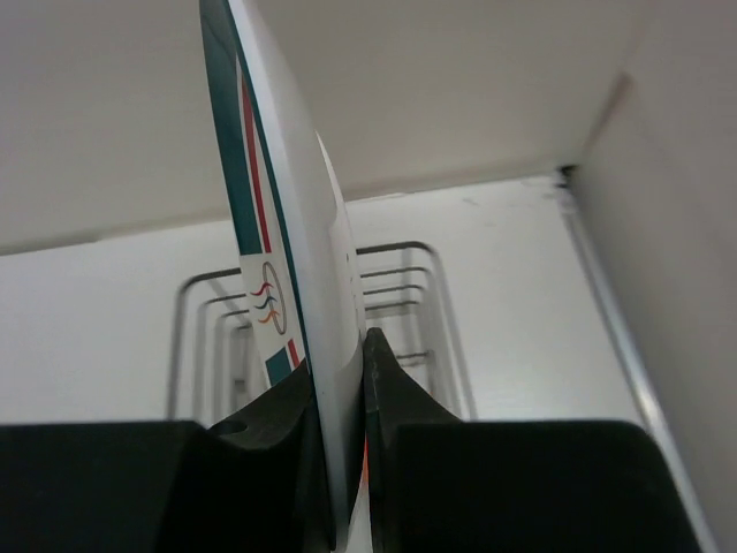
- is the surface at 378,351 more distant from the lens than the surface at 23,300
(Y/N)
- N
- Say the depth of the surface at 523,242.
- 545 millimeters.
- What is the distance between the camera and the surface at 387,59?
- Roughly 431 millimeters from the viewpoint.
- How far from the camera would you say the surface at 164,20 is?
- Maybe 374 millimeters.
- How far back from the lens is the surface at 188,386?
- Close to 503 millimeters.
